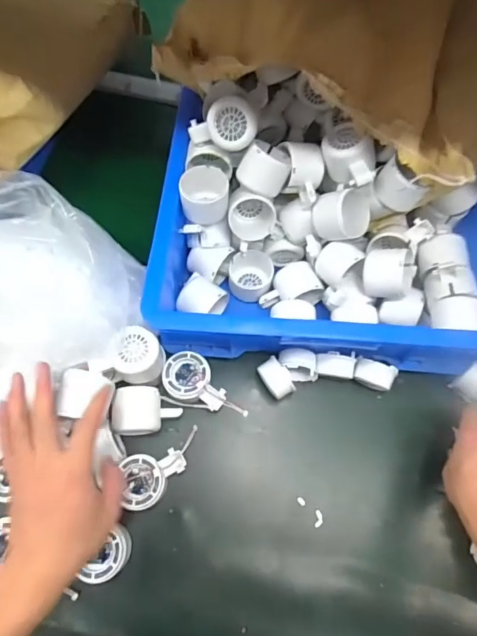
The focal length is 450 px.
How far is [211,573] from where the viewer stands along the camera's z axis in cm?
51.8

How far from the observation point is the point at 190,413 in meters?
0.571

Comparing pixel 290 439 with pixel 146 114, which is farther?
pixel 146 114

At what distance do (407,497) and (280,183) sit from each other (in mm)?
424

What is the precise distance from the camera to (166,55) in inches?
20.88

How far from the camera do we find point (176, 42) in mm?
544

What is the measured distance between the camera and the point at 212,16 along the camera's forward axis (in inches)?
20.32

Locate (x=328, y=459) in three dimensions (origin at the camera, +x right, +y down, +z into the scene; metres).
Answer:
(0.114, 0.179, 0.572)

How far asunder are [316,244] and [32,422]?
15.19 inches

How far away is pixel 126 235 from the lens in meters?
0.771

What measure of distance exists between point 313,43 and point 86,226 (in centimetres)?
32.0

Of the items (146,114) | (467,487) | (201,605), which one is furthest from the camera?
(146,114)

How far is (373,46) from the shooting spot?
1.585 feet

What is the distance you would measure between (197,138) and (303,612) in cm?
56.0

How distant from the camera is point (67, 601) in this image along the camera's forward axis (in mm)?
484

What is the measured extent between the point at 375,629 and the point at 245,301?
412 millimetres

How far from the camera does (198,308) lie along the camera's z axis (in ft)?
1.843

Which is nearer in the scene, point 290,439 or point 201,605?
point 201,605

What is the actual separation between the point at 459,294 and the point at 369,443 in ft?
0.706

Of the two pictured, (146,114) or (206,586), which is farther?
(146,114)

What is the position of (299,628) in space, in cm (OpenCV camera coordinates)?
(6.8, 34.4, 50.1)

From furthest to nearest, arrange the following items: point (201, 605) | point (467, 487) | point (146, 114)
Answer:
1. point (146, 114)
2. point (201, 605)
3. point (467, 487)

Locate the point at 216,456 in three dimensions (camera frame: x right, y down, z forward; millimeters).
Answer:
(-27, 171, 561)
